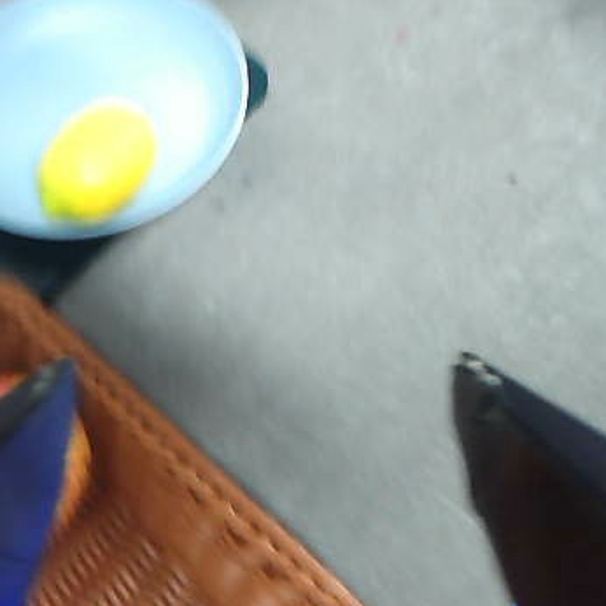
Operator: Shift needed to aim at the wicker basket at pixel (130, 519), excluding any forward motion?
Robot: 6.6 cm to the left; 20.0 cm down.
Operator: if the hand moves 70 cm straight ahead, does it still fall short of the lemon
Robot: No.
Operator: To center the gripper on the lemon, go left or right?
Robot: Left.
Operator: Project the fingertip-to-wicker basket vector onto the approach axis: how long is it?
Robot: 19.8 cm.
